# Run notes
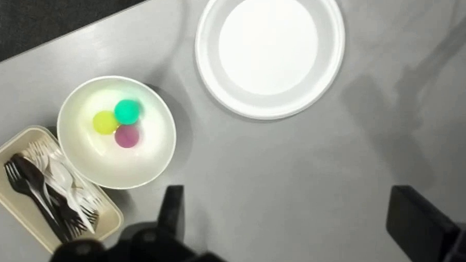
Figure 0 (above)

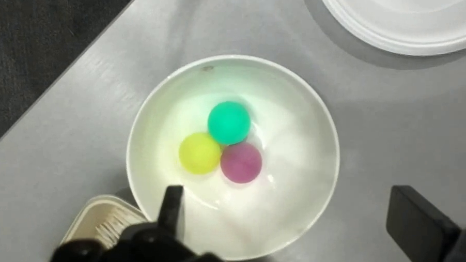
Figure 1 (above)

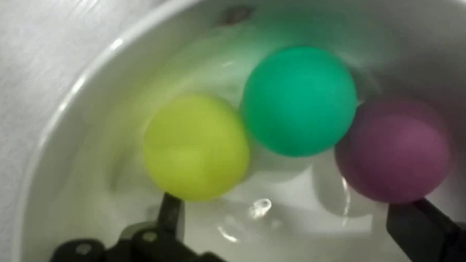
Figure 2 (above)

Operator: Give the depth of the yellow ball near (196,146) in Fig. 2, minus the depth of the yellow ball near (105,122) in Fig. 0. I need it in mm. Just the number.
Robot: -458
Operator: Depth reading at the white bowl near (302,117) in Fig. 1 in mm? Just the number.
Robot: 330
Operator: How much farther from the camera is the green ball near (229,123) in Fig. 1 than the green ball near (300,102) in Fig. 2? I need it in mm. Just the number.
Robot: 204
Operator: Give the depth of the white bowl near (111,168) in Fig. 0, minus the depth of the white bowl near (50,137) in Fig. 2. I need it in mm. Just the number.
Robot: 505
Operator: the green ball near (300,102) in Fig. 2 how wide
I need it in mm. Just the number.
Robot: 40
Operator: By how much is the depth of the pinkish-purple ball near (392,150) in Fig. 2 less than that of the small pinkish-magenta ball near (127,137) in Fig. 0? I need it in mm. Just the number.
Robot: 462
